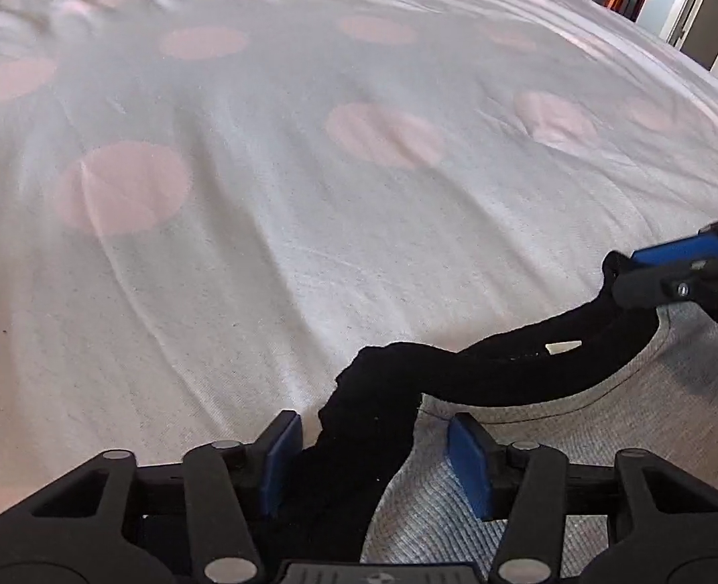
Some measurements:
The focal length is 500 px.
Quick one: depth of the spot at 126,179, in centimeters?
roughly 21.8 centimeters
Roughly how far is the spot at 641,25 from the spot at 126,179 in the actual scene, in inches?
roughly 125.7 inches
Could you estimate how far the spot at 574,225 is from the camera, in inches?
roughly 10.0 inches
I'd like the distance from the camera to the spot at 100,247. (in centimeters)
roughly 18.8 centimeters
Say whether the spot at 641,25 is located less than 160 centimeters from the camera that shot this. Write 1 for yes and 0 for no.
0
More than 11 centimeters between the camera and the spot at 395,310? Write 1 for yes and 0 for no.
1
